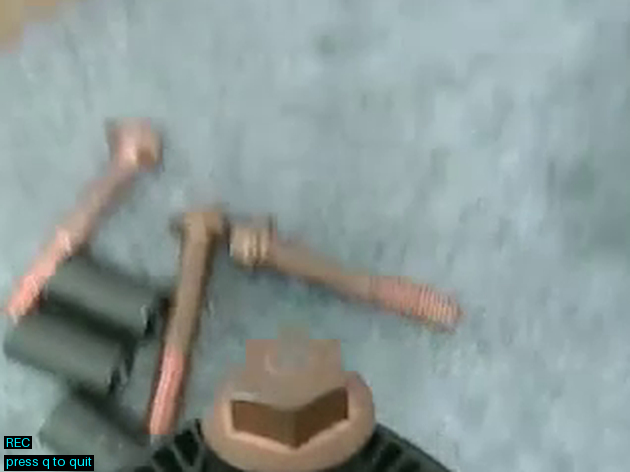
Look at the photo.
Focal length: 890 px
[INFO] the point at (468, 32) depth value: 33.3 centimetres
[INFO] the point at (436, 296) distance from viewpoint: 28.1 centimetres
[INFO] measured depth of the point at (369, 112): 31.8 centimetres
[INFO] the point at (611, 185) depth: 30.8 centimetres
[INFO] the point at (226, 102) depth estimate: 31.9 centimetres
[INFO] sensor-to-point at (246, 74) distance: 32.4 centimetres
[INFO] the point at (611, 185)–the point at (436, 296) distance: 7.8 centimetres
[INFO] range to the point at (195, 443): 11.8 centimetres
